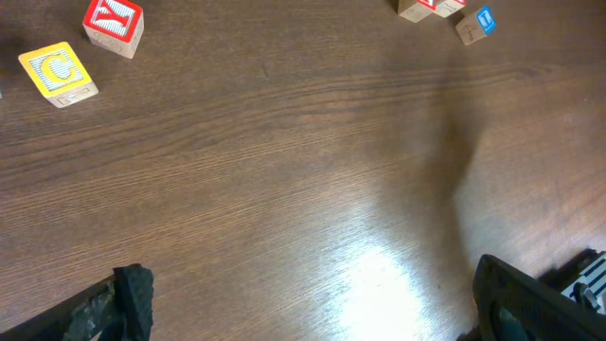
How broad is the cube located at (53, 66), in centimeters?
approx. 3.0 cm
